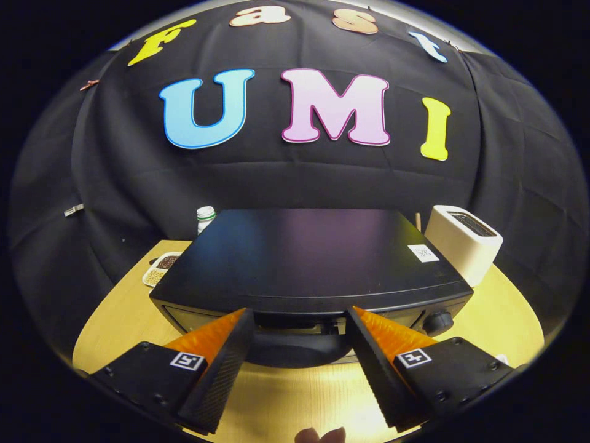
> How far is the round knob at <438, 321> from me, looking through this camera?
13.2 centimeters
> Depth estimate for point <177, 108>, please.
49.4 centimeters
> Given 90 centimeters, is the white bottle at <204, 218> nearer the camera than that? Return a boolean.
True
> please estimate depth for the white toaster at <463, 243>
32.5 centimeters
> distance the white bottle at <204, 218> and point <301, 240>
35.6 centimeters
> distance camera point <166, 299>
13.9 centimeters
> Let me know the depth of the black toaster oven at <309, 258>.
19.5 centimeters
